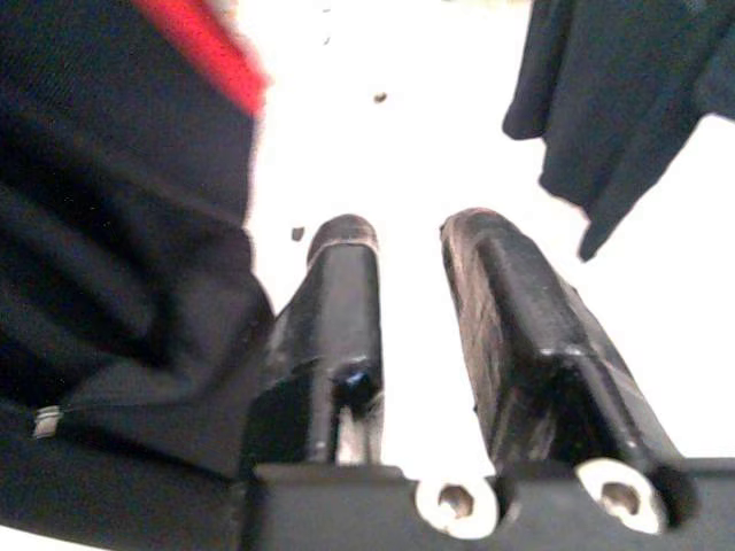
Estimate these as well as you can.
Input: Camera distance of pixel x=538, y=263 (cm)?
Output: 7.1
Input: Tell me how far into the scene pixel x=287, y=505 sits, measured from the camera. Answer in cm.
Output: 5.4
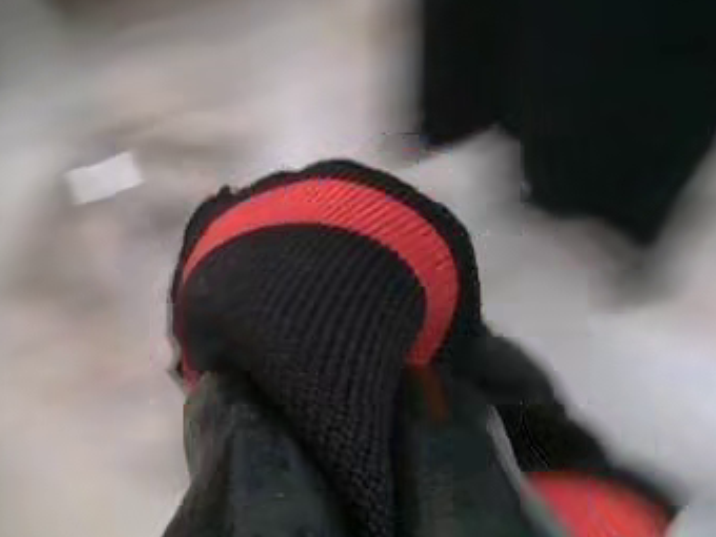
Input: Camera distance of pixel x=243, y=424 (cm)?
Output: 6.9
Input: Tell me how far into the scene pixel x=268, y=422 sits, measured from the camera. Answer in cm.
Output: 6.9
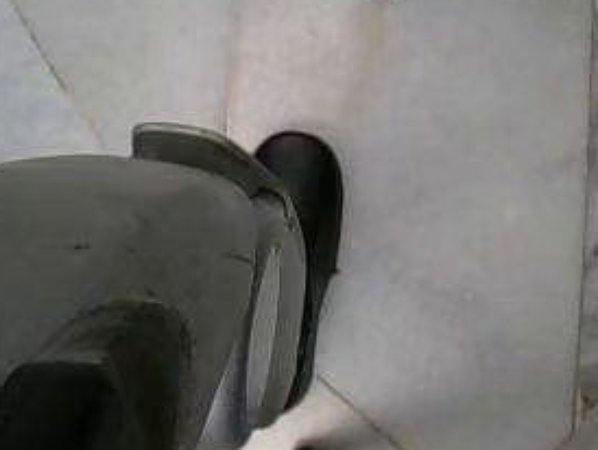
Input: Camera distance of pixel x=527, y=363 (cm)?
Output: 61.5
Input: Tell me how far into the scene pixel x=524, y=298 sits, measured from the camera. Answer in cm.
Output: 61.1
